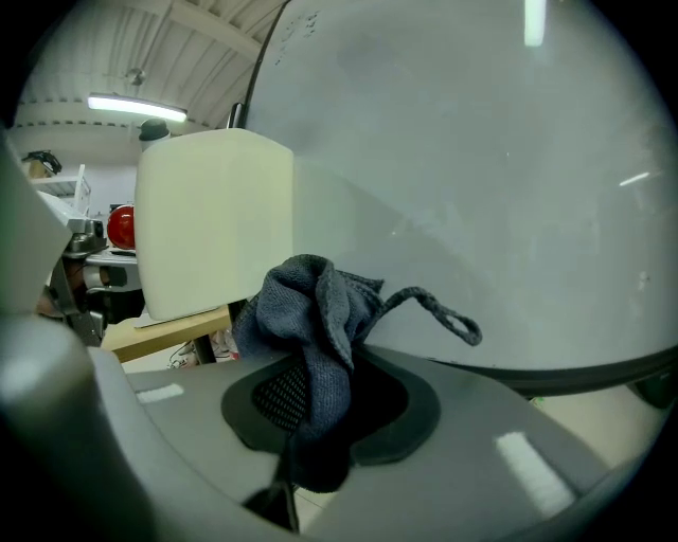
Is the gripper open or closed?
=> The gripper looks closed on the dark cloth.
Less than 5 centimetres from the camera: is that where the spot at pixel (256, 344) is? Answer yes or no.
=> no
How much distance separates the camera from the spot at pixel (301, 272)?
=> about 9.9 centimetres
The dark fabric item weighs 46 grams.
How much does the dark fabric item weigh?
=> It weighs 46 grams.
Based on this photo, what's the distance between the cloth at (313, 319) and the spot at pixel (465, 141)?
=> about 22.5 centimetres
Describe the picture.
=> A wrist-camera view shows a bunched dark blue-grey cloth with a loop at the gripper, in front of a large whiteboard, with a pale cream block-like object and workshop equipment to the left.
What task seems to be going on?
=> Picking up or moving a cloth.
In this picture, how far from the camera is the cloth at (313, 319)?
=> about 9.0 centimetres
